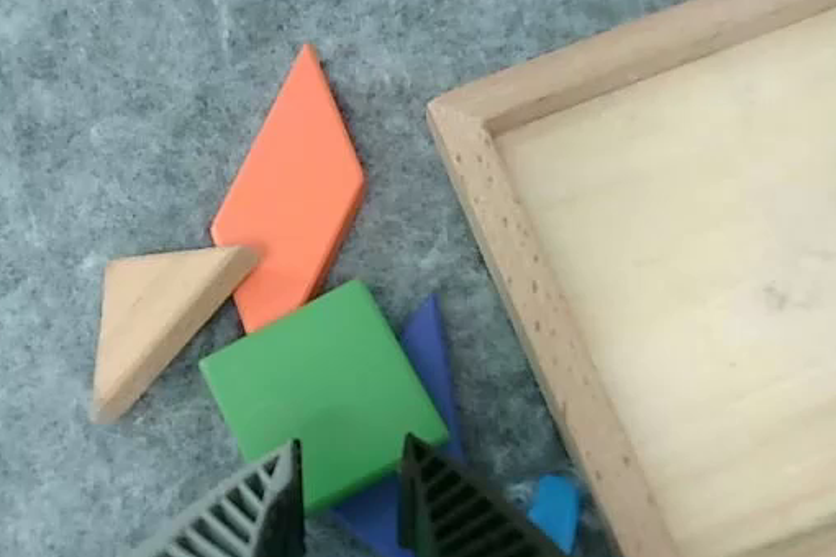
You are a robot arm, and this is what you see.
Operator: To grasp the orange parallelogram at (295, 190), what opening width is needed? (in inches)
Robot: 1.1 inches or so.
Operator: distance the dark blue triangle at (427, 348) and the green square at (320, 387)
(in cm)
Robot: Close to 2.4 centimeters.
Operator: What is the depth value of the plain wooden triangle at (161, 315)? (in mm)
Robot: Close to 153 millimeters.
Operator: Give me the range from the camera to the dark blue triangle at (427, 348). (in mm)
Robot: The depth is 147 millimeters.
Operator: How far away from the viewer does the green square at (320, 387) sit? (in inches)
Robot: Approximately 5.4 inches.
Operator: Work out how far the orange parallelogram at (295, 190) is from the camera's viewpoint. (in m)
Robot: 0.157 meters, roughly.
